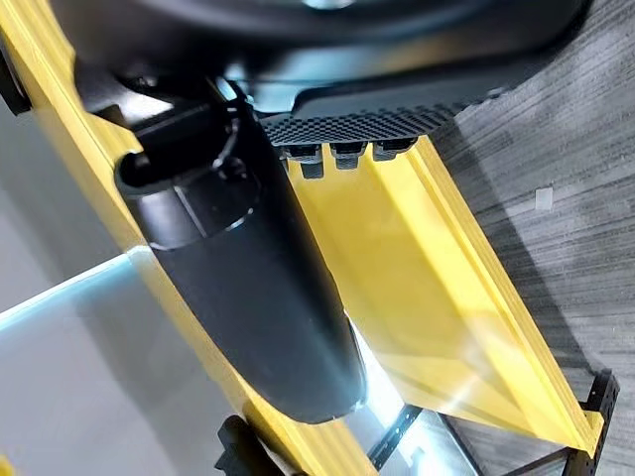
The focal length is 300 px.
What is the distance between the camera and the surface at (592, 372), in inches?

26.6 inches

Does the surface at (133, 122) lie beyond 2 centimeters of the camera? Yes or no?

yes

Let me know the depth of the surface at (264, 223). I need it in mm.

66 millimeters

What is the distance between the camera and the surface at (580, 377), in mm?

701 millimeters

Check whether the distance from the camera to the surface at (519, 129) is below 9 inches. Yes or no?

no

